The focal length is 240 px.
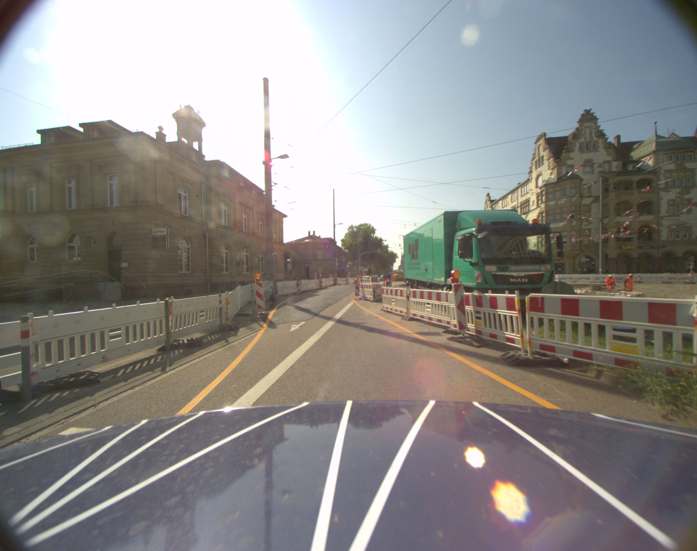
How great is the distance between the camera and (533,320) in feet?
12.7

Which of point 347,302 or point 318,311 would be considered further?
point 347,302

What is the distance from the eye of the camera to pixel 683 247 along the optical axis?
110 ft

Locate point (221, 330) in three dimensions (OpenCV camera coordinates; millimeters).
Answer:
(-3779, 1531, 7236)

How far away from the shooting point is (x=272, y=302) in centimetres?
1450

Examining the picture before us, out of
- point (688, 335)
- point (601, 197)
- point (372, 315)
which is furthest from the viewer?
point (601, 197)

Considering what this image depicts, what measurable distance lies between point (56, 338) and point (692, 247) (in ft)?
194

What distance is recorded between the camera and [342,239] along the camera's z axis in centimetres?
7753

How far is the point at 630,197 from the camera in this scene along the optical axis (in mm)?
34207

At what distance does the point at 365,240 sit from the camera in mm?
70027

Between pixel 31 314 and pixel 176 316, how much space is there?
37.9 feet

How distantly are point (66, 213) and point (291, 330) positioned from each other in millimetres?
19632

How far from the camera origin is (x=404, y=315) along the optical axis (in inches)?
334

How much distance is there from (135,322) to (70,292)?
15.6 metres

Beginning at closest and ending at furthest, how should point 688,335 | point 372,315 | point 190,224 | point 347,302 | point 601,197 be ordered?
point 688,335 → point 372,315 → point 347,302 → point 190,224 → point 601,197

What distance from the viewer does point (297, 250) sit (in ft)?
211

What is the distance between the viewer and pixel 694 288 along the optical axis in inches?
869

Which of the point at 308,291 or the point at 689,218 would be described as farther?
the point at 689,218

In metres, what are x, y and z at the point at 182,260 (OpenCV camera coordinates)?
(-12.68, -1.35, 18.60)

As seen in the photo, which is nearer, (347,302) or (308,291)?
(347,302)

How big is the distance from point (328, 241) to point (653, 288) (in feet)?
176

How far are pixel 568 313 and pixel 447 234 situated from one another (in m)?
5.13

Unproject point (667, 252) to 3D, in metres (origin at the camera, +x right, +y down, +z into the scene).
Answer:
(45.94, -3.73, 35.46)
